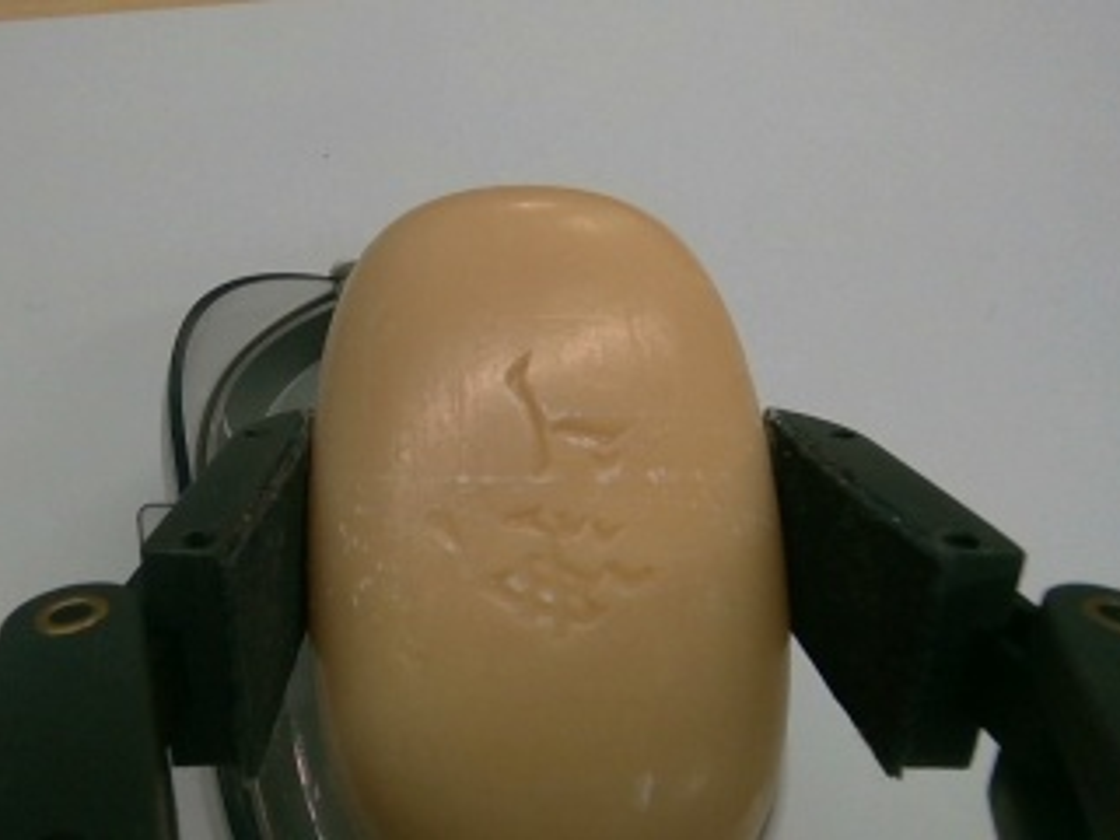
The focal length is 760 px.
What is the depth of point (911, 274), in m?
0.237
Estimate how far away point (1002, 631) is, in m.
0.067
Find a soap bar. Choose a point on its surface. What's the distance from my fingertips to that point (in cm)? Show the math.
Where the fingertips would meet: at (523, 470), depth ≈ 11.4 cm
Soap bar: at (547, 603), depth ≈ 7.8 cm
Forward = object depth - fingertip depth = 7.8 - 11.4 = -3.6 cm
Right of the fingertips ≈ 0.0 cm
Down from the fingertips ≈ 1.1 cm
Distance = √(forward² + right² + down²) = √((-3.6)² + 0.0² + 1.1²) = 3.8 cm
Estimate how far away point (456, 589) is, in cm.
7.9
